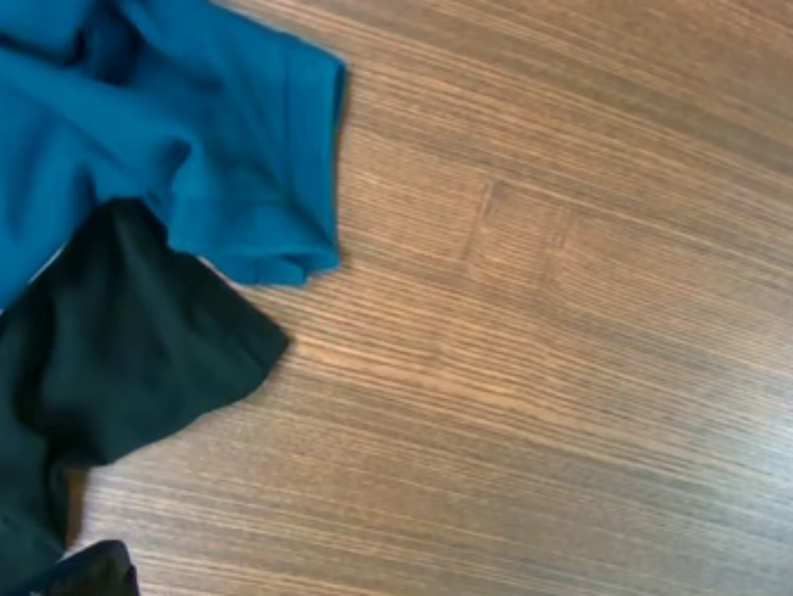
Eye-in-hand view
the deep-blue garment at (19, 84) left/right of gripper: left
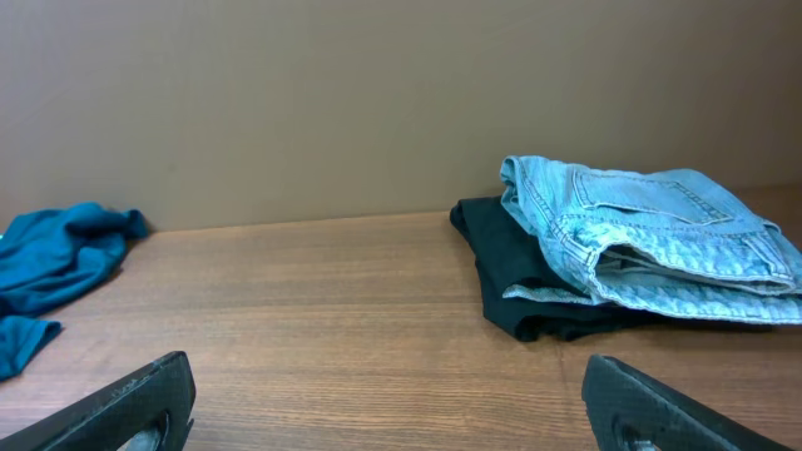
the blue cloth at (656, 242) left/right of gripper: right
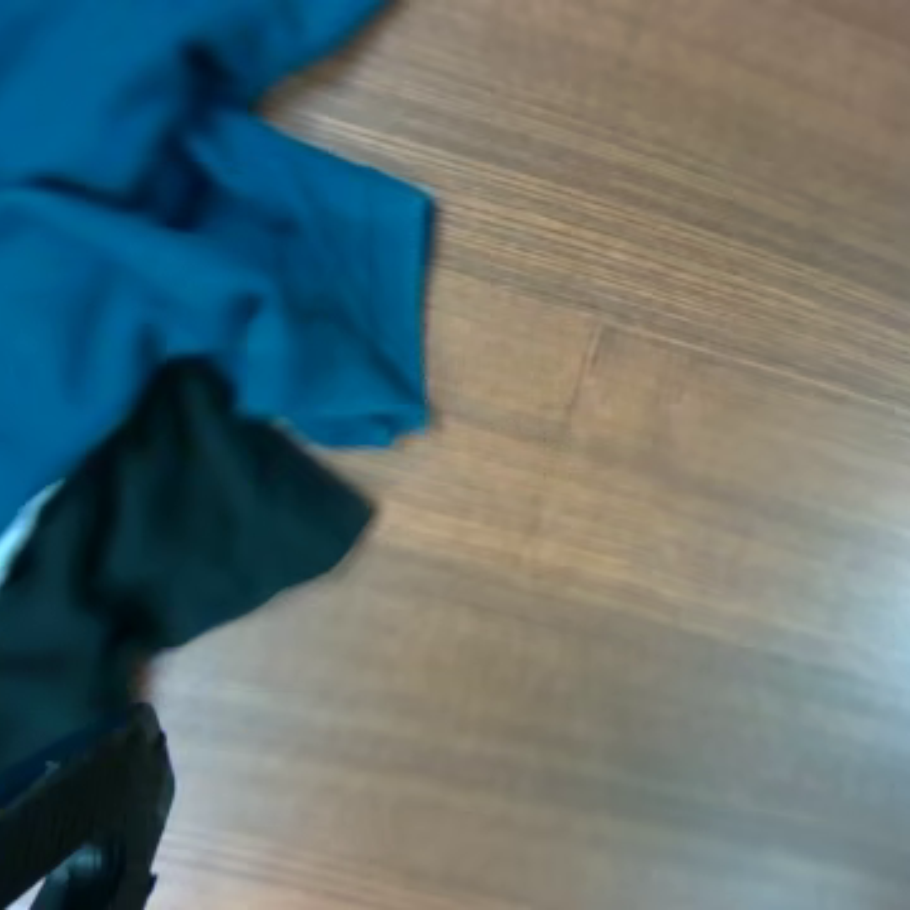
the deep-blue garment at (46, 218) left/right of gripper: left
